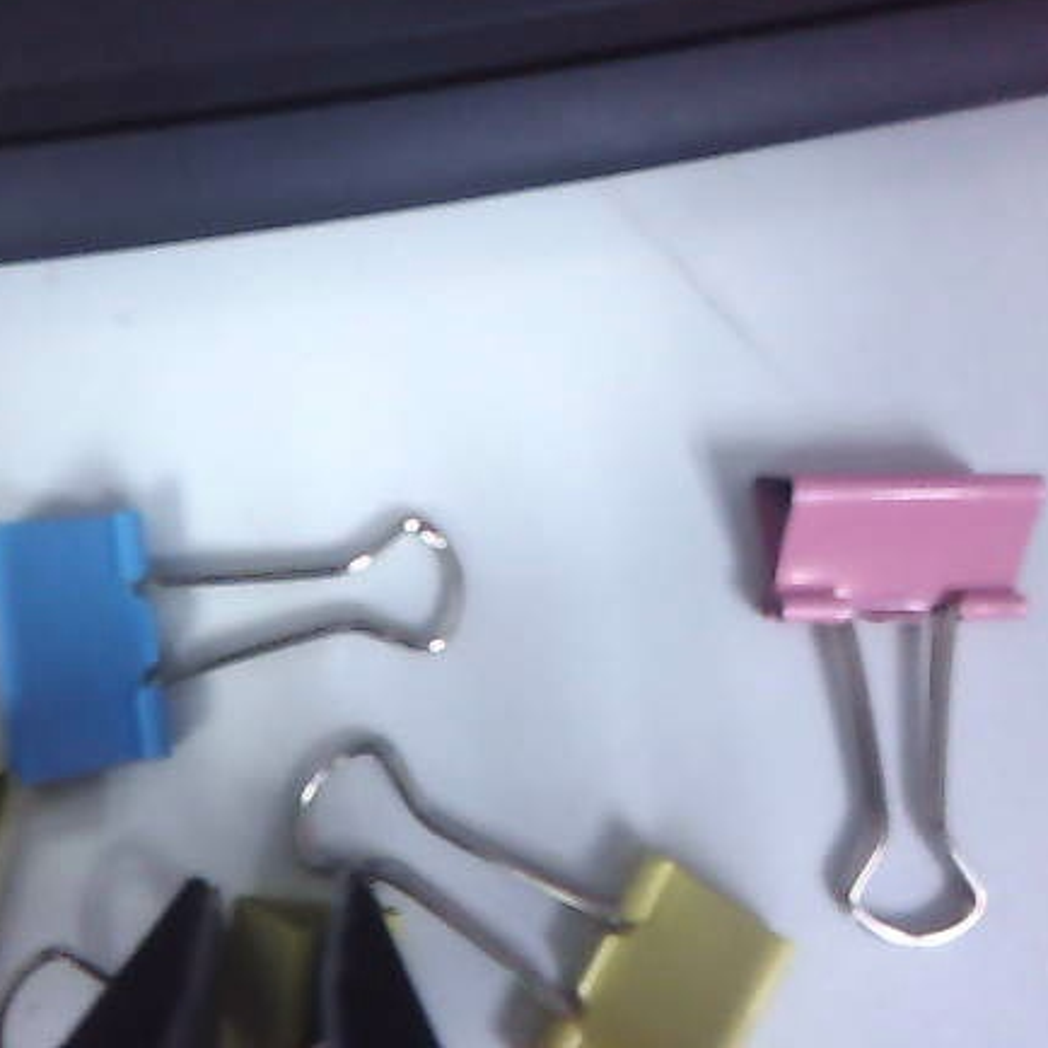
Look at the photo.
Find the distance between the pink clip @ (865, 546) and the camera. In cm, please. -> It's 11.3 cm away.
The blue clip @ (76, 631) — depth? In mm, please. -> Its depth is about 109 mm.
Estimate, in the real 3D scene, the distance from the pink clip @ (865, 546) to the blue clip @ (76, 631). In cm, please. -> Just about 8.0 cm.
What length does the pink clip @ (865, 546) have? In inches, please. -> About 1.0 in.
